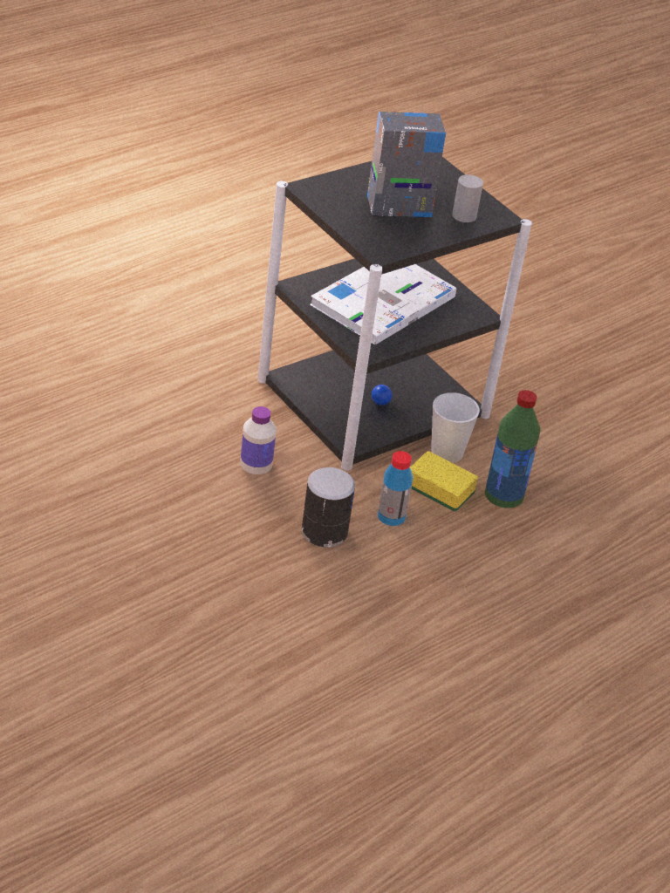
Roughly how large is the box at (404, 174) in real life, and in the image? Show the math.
True span ≈ 16.2 cm
Endpoints: (399, 216), (413, 113)
Span in pixels = √((413 − 399)² + (216 − 113)²) = 104 px
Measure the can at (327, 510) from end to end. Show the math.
True span ≈ 12.7 cm
Endpoints: (323, 547), (333, 467)
Span in pixels = √((333 − 323)² + (547 − 467)²) = 81 px
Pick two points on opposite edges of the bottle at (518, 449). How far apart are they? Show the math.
True span ≈ 6.3 cm
Endpoints: (495, 444), (534, 453)
Span in pixels = √((534 − 495)² + (453 − 444)²) = 40 px
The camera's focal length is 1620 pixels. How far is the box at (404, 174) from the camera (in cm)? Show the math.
Distance = focal length × true span ÷ span in pixels = 1620 × 16.2 ÷ 104 = 252.3 cm
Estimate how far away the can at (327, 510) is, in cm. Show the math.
Distance = focal length × true span ÷ span in pixels = 1620 × 12.7 ÷ 81 = 254.0 cm
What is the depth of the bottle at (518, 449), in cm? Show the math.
Distance = focal length × true span ÷ span in pixels = 1620 × 6.3 ÷ 40 = 255.2 cm
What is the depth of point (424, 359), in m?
2.929
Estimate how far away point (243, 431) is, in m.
2.633
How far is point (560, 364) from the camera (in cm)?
298.9
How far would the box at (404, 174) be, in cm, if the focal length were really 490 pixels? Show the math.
Distance = focal length × true span ÷ span in pixels = 490 × 16.2 ÷ 104 = 76.3 cm
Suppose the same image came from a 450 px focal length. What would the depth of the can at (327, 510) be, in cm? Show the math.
Distance = focal length × true span ÷ span in pixels = 450 × 12.7 ÷ 81 = 70.6 cm
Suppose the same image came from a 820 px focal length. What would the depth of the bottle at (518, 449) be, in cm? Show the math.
Distance = focal length × true span ÷ span in pixels = 820 × 6.3 ÷ 40 = 129.2 cm
